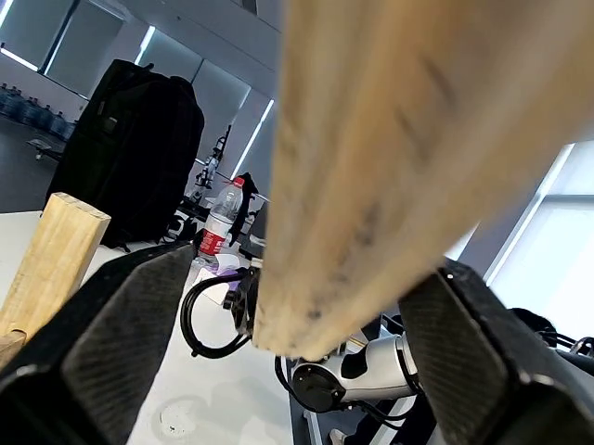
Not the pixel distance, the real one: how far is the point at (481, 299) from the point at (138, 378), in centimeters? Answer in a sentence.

I get 8.0 cm.

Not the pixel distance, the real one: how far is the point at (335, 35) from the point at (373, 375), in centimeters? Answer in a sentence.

I get 36.5 cm.

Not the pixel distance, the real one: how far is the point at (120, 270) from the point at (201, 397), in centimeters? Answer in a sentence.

I get 45.2 cm.

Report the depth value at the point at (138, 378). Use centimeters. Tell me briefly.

About 6.7 cm from the camera.

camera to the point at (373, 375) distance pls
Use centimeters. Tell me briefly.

Roughly 34.3 cm from the viewpoint.

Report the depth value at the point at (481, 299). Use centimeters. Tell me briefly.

About 6.0 cm.

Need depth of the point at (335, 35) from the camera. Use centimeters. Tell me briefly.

Roughly 5.4 cm.

